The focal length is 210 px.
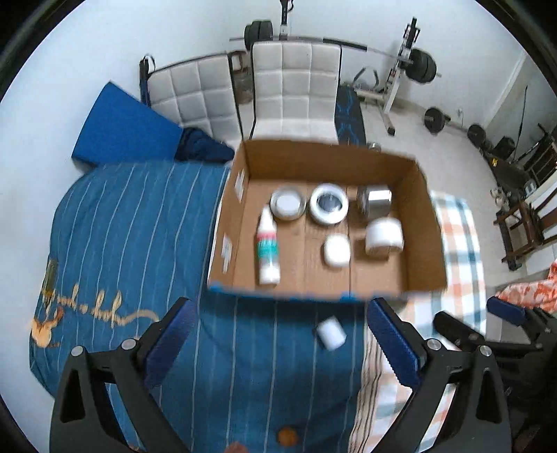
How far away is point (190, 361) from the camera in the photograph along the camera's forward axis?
297 mm

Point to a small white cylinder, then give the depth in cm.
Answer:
[330, 330], 30.1 cm

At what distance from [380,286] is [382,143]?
1557mm

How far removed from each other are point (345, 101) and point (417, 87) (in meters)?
0.997

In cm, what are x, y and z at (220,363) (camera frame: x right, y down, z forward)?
(-9.9, 21.0, 29.9)

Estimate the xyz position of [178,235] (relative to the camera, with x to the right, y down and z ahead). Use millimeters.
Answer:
(-196, -1, 381)

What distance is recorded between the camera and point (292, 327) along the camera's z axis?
325 mm

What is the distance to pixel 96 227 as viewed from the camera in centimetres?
37.1

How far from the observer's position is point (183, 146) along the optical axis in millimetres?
767

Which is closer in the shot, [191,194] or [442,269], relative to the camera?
[442,269]

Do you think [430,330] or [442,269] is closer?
[442,269]

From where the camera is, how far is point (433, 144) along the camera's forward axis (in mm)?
1540

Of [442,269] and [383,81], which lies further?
[383,81]

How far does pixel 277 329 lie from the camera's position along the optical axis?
32.4 cm

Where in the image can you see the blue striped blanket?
[122, 237]

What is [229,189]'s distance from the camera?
1.036 feet

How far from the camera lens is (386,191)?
0.340 metres

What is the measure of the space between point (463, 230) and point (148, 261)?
723 mm

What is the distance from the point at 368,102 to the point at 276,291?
2.183m
